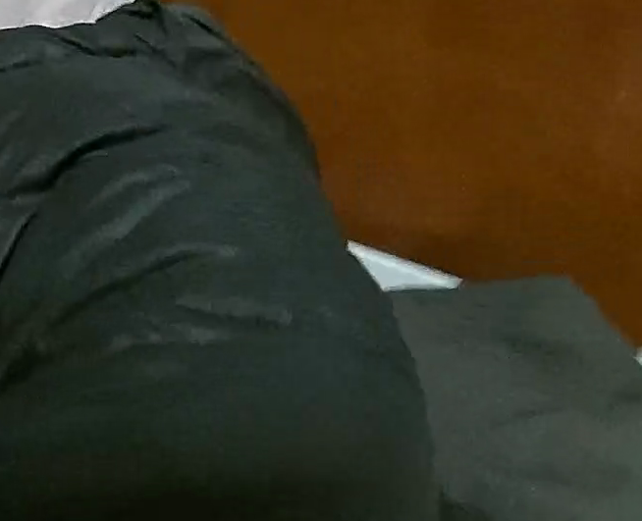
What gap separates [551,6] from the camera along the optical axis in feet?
1.34

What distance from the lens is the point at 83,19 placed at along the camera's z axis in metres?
0.55

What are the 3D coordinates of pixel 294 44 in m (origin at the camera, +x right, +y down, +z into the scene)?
(-0.017, -0.199, 0.535)

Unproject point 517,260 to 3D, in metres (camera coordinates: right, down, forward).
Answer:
(0.159, -0.001, 0.466)

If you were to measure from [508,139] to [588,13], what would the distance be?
0.395 feet

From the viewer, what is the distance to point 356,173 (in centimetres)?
52.8

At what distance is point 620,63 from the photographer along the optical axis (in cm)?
39.0

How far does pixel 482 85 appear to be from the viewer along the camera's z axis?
45.1 centimetres

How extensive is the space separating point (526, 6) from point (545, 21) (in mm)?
18

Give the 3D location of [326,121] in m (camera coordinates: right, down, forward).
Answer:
(0.008, -0.124, 0.533)

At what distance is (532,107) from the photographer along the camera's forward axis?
0.43 meters

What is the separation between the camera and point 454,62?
0.46 metres

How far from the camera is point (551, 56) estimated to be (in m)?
0.42

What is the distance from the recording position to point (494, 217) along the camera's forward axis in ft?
1.54
